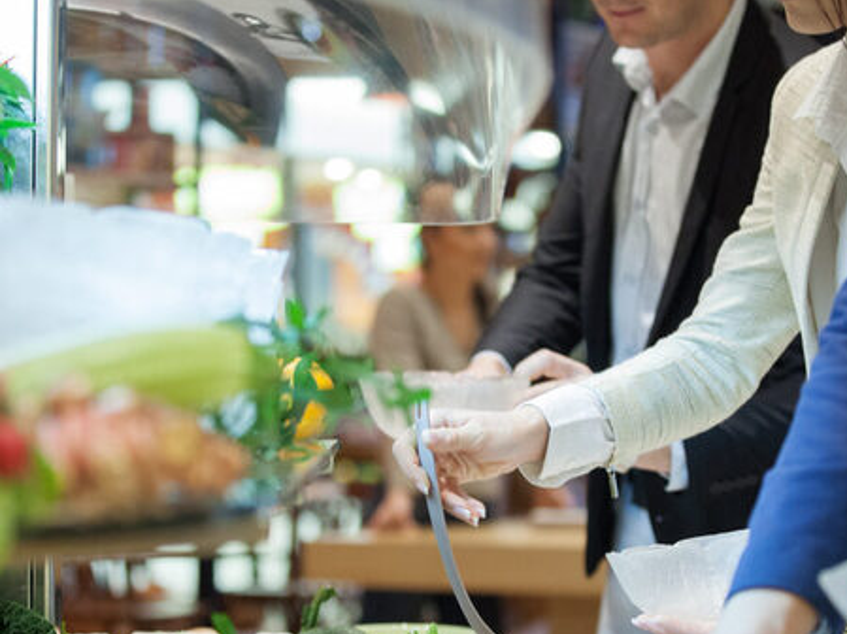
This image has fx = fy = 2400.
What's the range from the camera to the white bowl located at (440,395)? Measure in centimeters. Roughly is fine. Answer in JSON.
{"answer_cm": 223}
